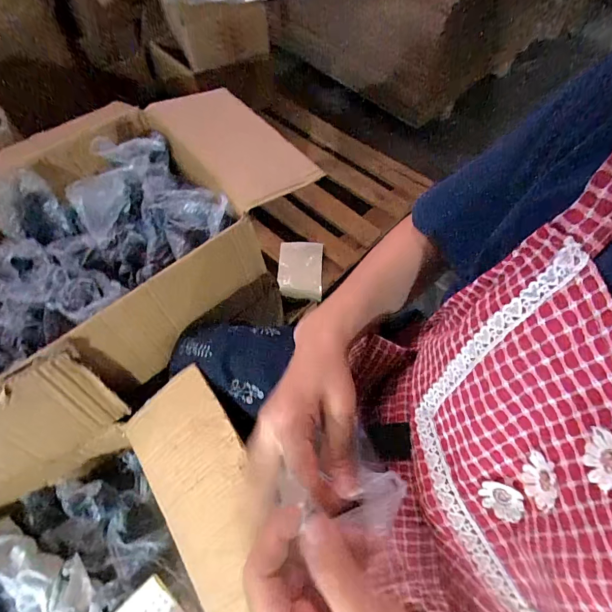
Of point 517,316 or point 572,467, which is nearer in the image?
point 572,467

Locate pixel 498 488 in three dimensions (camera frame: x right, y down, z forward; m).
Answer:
(0.121, 0.115, 0.236)

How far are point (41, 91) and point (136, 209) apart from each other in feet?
2.012

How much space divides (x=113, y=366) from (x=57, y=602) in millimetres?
364

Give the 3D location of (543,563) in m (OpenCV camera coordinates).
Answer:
(0.129, 0.139, 0.202)

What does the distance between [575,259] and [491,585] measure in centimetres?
20.5

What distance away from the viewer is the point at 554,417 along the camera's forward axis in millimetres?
211

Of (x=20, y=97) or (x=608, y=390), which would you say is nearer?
(x=608, y=390)

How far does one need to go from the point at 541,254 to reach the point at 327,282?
876 mm

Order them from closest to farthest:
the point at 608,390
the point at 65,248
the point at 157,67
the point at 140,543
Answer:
1. the point at 608,390
2. the point at 140,543
3. the point at 65,248
4. the point at 157,67

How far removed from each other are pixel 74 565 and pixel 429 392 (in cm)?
65.9

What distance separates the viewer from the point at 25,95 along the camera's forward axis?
3.413 ft

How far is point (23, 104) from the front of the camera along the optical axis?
1061 millimetres

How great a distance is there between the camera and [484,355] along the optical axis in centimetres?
23.9

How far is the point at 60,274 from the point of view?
65.1cm

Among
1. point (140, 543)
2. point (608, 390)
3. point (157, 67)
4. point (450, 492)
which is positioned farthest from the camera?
point (157, 67)

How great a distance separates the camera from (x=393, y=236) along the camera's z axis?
0.408 m

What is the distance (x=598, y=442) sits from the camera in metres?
0.186

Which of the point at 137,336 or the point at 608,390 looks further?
the point at 137,336

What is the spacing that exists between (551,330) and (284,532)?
0.618 feet

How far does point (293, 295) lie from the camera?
1.047m

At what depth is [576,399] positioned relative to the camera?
0.663 feet

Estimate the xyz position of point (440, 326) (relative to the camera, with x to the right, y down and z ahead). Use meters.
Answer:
(0.113, 0.017, 0.314)
